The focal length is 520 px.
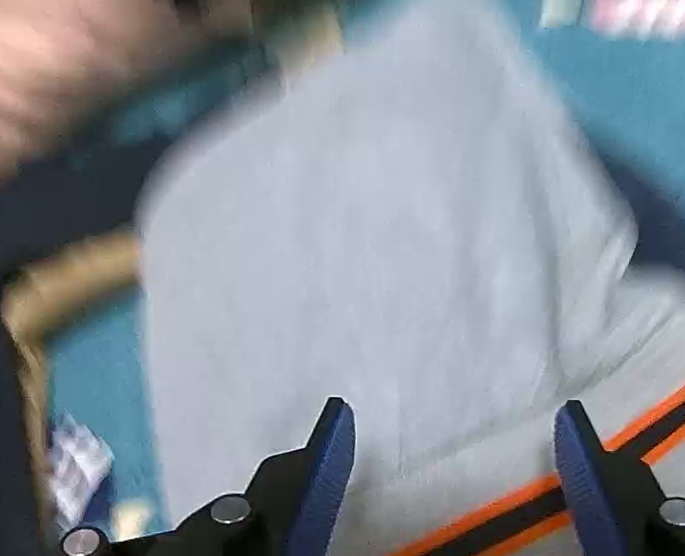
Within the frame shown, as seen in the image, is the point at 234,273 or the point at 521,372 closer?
the point at 521,372

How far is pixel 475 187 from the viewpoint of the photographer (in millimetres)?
180

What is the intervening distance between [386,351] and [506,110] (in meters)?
0.097

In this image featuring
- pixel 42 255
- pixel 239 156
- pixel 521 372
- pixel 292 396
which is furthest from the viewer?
pixel 42 255

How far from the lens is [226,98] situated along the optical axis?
1.399ft

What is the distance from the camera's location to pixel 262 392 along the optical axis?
0.186m

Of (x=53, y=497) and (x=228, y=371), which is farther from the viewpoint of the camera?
(x=53, y=497)

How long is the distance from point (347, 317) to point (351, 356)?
0.048 ft

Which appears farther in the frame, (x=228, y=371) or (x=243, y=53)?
(x=243, y=53)

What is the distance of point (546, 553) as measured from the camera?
0.125 m

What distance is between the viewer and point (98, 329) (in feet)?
1.089

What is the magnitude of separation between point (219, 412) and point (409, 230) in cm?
9.8

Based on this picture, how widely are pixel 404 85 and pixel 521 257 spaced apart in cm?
9.2

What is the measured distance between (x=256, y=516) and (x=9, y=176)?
48.9cm

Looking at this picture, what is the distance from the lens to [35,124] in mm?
474

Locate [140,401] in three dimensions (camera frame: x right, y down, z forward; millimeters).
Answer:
(-118, 69, 280)

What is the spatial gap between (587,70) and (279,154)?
0.669ft

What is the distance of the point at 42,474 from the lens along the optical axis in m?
0.269

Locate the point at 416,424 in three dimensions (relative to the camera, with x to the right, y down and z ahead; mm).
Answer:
(23, 47, 161)

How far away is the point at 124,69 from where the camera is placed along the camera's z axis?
0.469m

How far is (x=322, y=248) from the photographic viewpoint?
0.199m

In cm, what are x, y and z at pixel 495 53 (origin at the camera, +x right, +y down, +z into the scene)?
(5.6, -8.7, 18.2)

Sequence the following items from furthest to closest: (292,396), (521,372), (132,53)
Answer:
(132,53)
(292,396)
(521,372)
